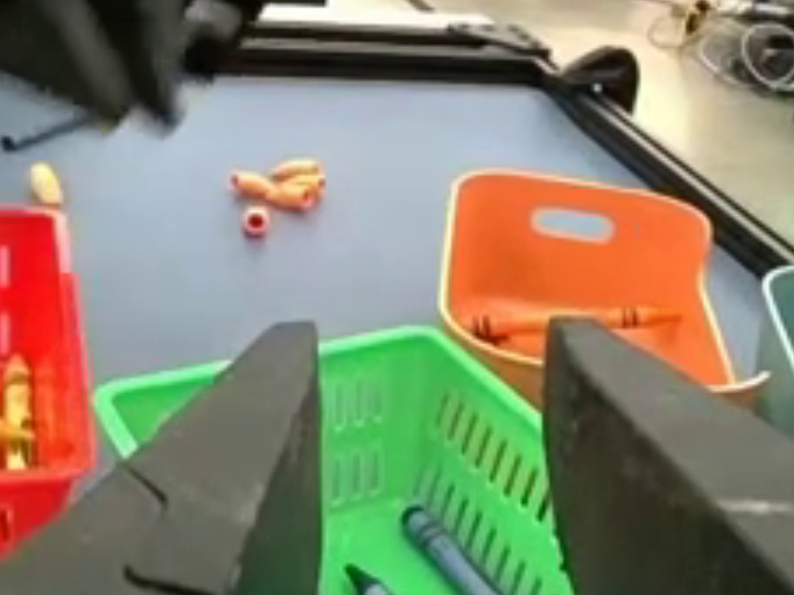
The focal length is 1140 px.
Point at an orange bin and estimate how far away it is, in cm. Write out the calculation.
Position in the image: (561, 243)
Endpoints: (442, 288), (704, 288)
Apparent size = 704 - 442 = 262 px
Real size ~ 10.2 cm
Distance from the camera = focal length * real size / apparent size = 1140 * 10.2 / 262 = 44.4 cm
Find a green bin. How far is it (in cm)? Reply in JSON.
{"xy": [431, 432], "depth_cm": 34.7}
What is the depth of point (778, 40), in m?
4.460
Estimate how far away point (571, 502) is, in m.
0.095
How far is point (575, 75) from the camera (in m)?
0.764
